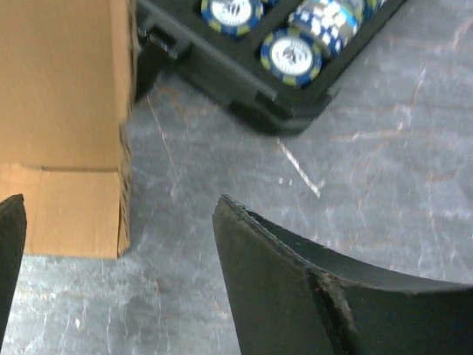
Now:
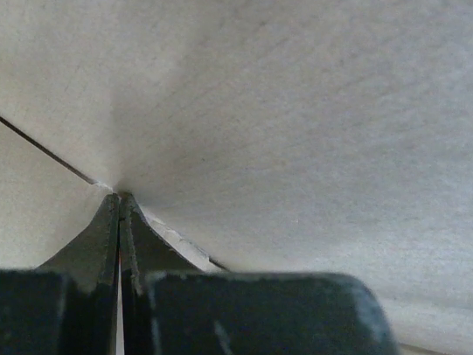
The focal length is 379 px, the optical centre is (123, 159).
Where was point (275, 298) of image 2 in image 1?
on the gripper
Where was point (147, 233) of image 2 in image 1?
on the gripper
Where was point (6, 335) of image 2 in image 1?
on the gripper
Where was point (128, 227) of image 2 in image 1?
on the gripper
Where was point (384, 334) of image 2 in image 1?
on the gripper
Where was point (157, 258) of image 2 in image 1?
on the gripper
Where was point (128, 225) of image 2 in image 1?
on the gripper
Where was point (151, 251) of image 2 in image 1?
on the gripper
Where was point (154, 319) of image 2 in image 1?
on the gripper
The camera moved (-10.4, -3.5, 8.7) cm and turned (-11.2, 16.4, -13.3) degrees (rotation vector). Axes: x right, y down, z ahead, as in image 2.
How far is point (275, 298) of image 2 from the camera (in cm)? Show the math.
In image 1: it moves with the camera, so can't triangulate
Depth: about 3.2 cm
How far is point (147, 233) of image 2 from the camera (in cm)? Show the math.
In image 1: it moves with the camera, so can't triangulate
Depth: about 10.1 cm
